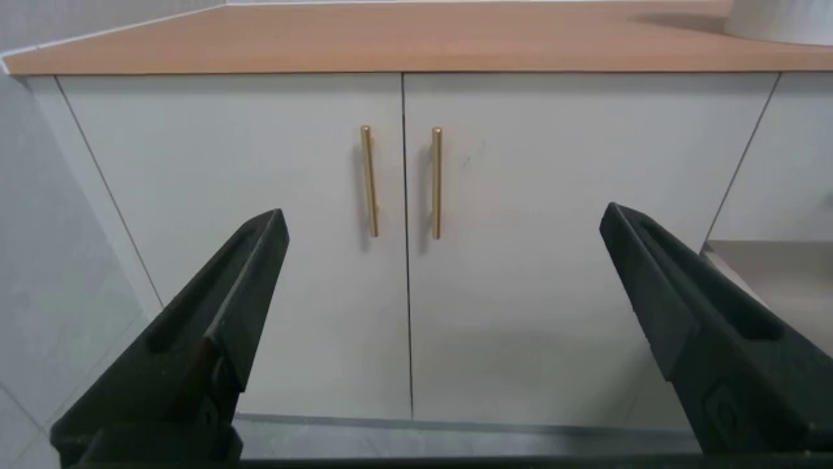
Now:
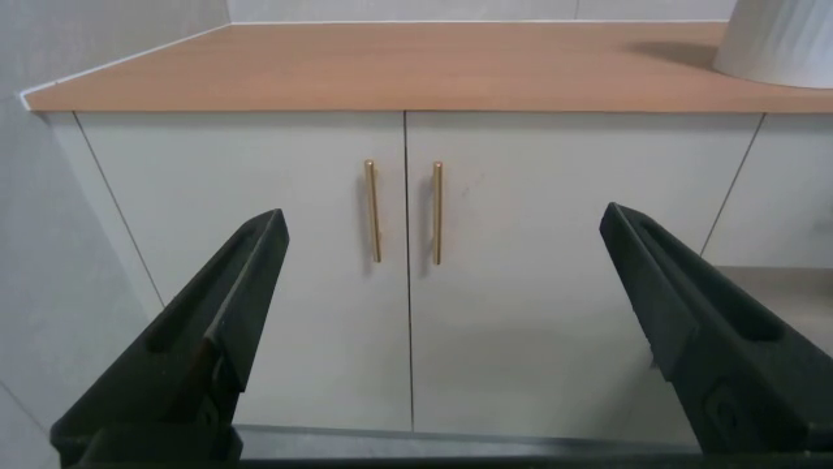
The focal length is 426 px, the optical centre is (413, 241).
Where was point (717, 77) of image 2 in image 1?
[729, 40]
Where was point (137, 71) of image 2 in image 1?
[125, 39]
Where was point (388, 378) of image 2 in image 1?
[387, 363]
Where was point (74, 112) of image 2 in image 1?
[56, 77]
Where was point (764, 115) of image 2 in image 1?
[780, 75]
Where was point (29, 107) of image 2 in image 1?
[8, 71]
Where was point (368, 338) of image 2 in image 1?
[366, 320]
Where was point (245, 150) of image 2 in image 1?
[236, 117]
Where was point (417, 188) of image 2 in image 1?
[415, 156]
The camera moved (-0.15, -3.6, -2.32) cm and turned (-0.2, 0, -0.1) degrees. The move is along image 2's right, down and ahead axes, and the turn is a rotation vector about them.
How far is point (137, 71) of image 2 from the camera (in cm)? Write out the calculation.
Match in image 1: (125, 39)
Lens distortion: small
With the camera's turn undone = (125, 39) rotated by (0.2, 0, 0.1) degrees = (125, 37)
Parallax in y = 37 - 71 = -34 px
Pixels from centre = 37 - 241 = -204 px
Depth = (focal length * move down - pixels from centre * move ahead) / parallax = (426 * (-3.6) - (-204) * (-2.32)) / (-34) = (-1533.6 - 473.28) / (-34) = -2006.88 / (-34) = 59.0 cm
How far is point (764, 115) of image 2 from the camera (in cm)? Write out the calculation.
Match in image 1: (780, 75)
Lens distortion: too large to triangulate
Estimated depth ~ 46.4 cm
